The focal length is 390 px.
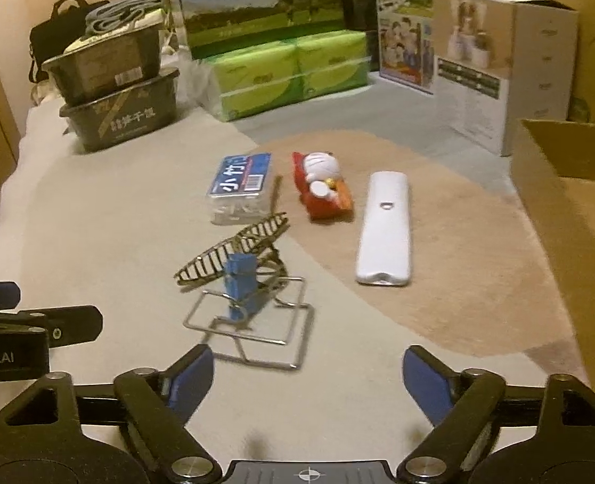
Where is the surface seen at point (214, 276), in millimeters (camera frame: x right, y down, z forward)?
(-64, 26, 300)

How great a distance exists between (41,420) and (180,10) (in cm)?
60.0

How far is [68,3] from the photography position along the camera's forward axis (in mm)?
1157

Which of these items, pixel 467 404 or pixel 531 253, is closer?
pixel 467 404

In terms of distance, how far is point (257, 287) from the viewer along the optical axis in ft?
0.881

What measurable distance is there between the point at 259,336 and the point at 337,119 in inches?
14.30

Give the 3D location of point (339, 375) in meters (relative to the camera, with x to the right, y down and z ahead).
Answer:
(0.024, 0.077, 0.222)

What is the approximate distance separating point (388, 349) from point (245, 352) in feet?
0.290

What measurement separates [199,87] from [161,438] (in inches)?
24.80

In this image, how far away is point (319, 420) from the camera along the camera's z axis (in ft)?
0.654

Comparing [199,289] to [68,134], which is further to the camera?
[68,134]

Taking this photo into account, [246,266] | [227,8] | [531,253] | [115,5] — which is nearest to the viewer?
[246,266]

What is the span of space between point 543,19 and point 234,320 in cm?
42.3

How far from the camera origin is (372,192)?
1.127 ft

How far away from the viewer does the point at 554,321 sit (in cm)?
22.4

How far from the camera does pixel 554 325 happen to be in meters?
0.222

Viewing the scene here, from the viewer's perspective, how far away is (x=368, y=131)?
0.485 meters

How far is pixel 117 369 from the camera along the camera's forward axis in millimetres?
239

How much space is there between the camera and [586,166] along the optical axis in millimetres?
336

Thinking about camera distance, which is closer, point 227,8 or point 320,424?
point 320,424

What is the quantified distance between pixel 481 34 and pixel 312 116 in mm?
260

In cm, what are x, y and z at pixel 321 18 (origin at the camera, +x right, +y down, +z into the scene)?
(3.8, -37.4, 59.3)

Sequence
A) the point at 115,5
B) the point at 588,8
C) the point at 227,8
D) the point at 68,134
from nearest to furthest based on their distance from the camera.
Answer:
the point at 588,8, the point at 227,8, the point at 68,134, the point at 115,5
